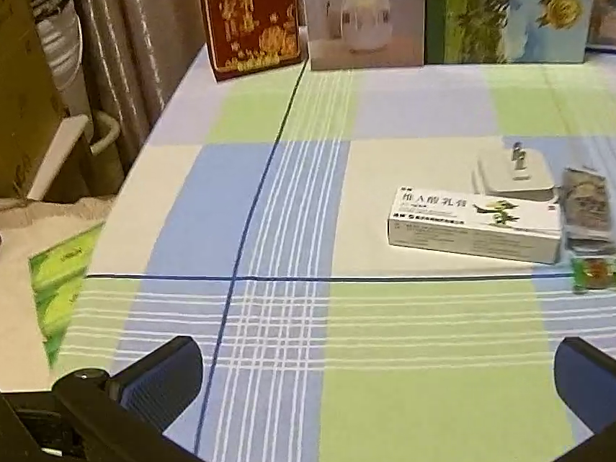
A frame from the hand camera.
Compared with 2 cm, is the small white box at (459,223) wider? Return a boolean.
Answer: True
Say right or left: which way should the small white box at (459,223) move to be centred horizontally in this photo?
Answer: Left
